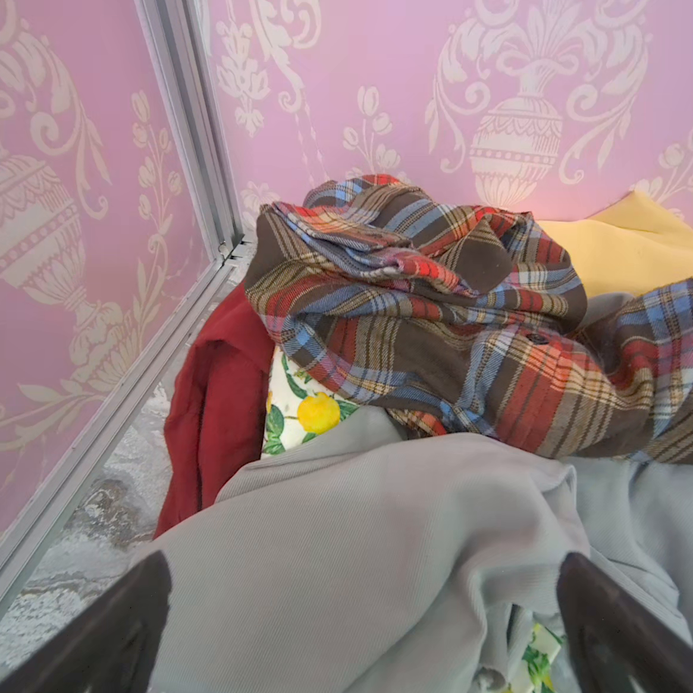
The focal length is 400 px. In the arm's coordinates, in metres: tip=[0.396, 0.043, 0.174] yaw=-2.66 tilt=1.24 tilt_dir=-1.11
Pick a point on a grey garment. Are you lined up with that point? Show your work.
Grey garment: pixel (357, 570)
Going straight down, the gripper lands at: (350, 656)
Gap right in the image ≈ 0.003 m
Gap up in the image ≈ 0.027 m
Image right, in the arm's axes = (cos(yaw), sin(yaw)) = (cos(-2.66), sin(-2.66)) = (-0.886, -0.463)
Image up, in the arm's axes = (-sin(yaw), cos(yaw)) = (0.463, -0.886)
Move = gap right × image right + gap up × image up = 0.003 × (-0.886, -0.463) + 0.027 × (0.463, -0.886) = (0.010, -0.025) m
Target = tip + move = (0.396, 0.043) + (0.010, -0.025) = (0.406, 0.018) m
Length of the move = √(0.010² + (-0.025)²) = 0.027 m
Lined up (within 0.02 m)? 0.027 ≥ 0.02, so no
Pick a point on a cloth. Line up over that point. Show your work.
Cloth: pixel (421, 300)
Going straight down, the gripper lands at: (350, 656)
Gap right in the image ≈ 0.038 m
Gap up in the image ≈ 0.147 m
Image right, in the arm's axes = (cos(yaw), sin(yaw)) = (cos(-2.66), sin(-2.66)) = (-0.886, -0.463)
Image up, in the arm's axes = (-sin(yaw), cos(yaw)) = (0.463, -0.886)
Move = gap right × image right + gap up × image up = 0.038 × (-0.886, -0.463) + 0.147 × (0.463, -0.886) = (0.034, -0.148) m
Target = tip + move = (0.396, 0.043) + (0.034, -0.148) = (0.430, -0.105) m
Length of the move = √(0.034² + (-0.148)²) = 0.152 m
Already lined up (within 0.02 m)? 0.152 ≥ 0.02, so no
